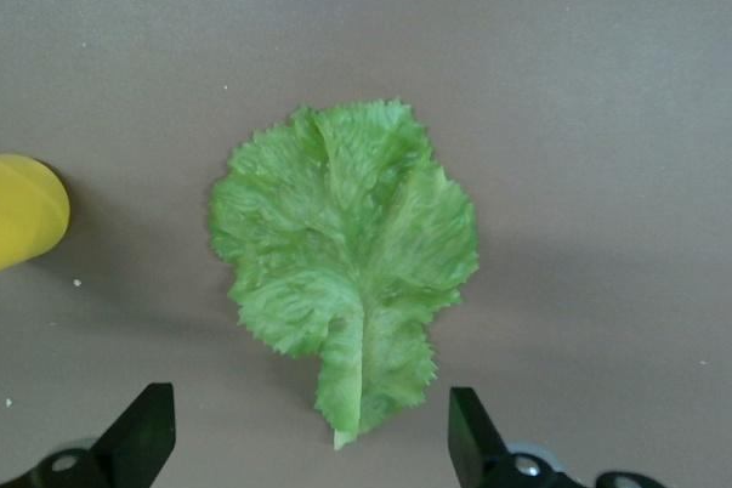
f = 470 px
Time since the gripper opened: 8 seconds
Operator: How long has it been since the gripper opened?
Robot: 8 seconds
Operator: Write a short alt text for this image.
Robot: A ruffled green lettuce-like leaf on a grey-brown surface in front of a black gripper.
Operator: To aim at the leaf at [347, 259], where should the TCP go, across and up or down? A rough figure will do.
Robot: Move 12 mm to the right and 39 mm up to align with the leaf at [347, 259].
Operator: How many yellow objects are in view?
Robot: One
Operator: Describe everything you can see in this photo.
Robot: A frilly green leaf that looks like lettuce lies on a plain grey-brown surface, with a few tiny pale specks scattered around it. Part of a rounded yellow object shows at the left edge. Two black gripper fingers reach in from the bottom.
